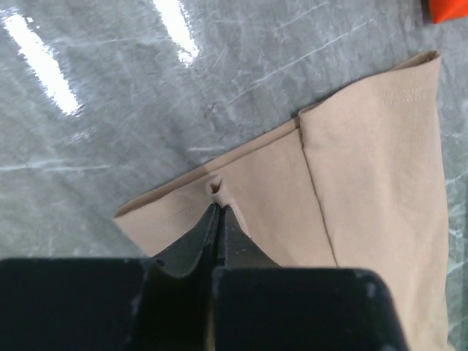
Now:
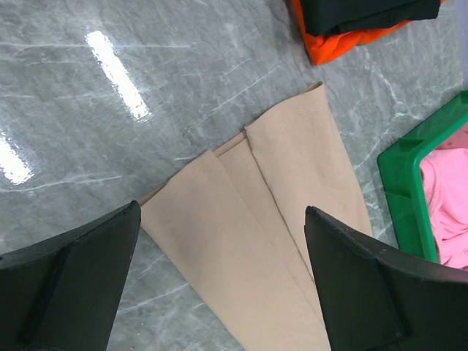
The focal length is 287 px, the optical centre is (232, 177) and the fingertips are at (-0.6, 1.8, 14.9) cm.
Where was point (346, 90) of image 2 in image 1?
[466, 69]
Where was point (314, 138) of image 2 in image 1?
[400, 139]
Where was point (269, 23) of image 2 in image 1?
out of view
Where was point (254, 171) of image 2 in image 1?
[303, 175]
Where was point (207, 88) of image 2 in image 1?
[250, 47]
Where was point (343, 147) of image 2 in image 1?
[439, 155]
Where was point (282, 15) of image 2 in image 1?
out of view
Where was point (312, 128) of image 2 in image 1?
[402, 124]
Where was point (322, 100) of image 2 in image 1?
[430, 84]
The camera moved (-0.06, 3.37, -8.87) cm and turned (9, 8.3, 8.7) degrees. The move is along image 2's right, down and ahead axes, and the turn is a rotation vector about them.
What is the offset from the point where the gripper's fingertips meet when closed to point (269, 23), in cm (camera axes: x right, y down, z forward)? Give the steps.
In image 1: out of view, so can't triangulate
Depth by eye ≈ 28.3 cm
Right of the camera = (x - centre x) * depth / focal length = (269 - 232) * 28.3 / 287 = 3.6 cm
Down from the camera = (y - centre y) * depth / focal length = (23 - 177) * 28.3 / 287 = -15.2 cm
From the fingertips = (right, down, depth) - fingertips = (3.6, -15.2, 28.3) - (-0.6, 1.8, 14.9) = (4.2, -17.0, 13.4) cm
Between the fingers? no
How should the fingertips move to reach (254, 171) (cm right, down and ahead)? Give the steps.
In image 1: (303, 175)
Lens distortion: small
Corrected for the turn = (303, 175) rotated by (-9, -8.3, -8.7) degrees = (263, 212)
Disparity in y = 212 - 171 = 41 px
Pixels from centre = 212 - 177 = 35 px
Depth = (focal length * move down - pixels from centre * move ahead) / disparity = (287 * 3.37 - 35 * (-8.87)) / 41 = (967.19 - (-310.45)) / 41 = 1277.64 / 41 = 31.2 cm
Right of the camera = (x - centre x) * depth / focal length = (254 - 232) * 31.2 / 287 = 2.4 cm
Down from the camera = (y - centre y) * depth / focal length = (171 - 177) * 31.2 / 287 = -0.7 cm
From the fingertips = (right, down, depth) - fingertips = (2.4, -0.7, 31.2) - (-0.6, 1.8, 14.9) = (3.0, -2.5, 16.3) cm
Between the fingers? no
